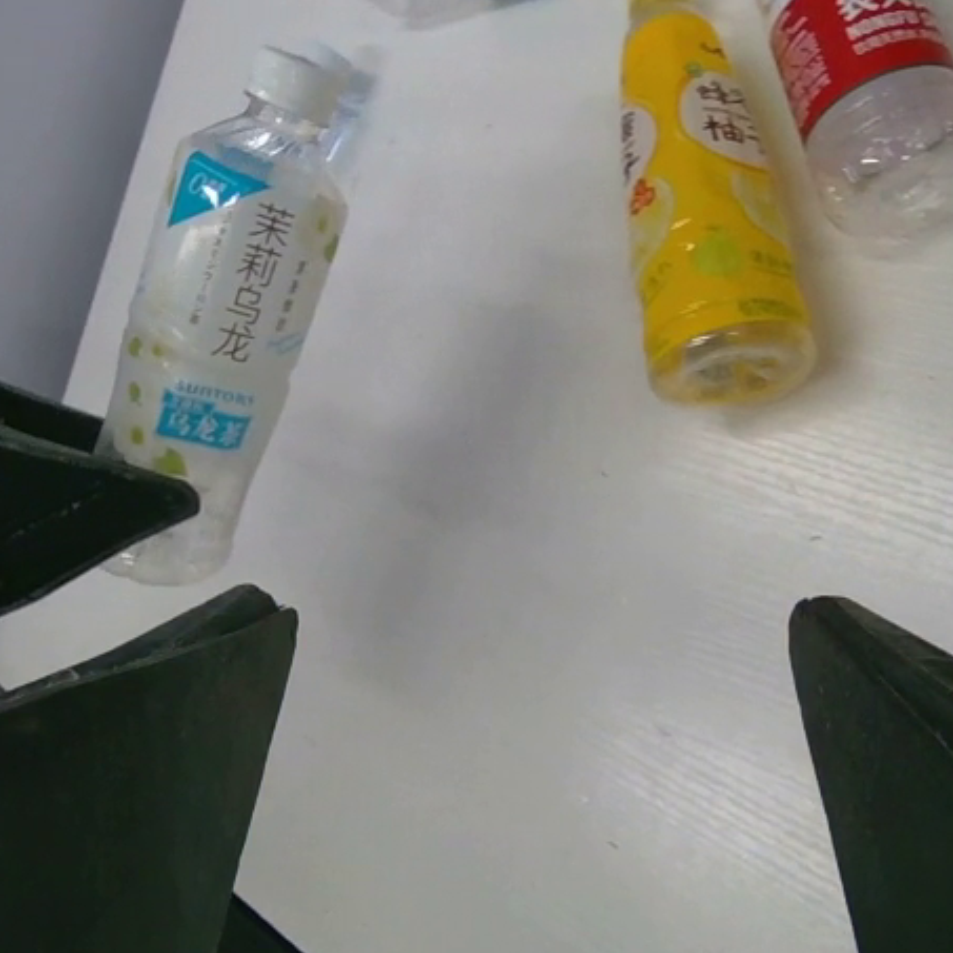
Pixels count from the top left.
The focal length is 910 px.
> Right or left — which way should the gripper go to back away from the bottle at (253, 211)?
right
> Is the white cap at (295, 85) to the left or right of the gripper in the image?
left
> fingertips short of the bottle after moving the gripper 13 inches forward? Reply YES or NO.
NO
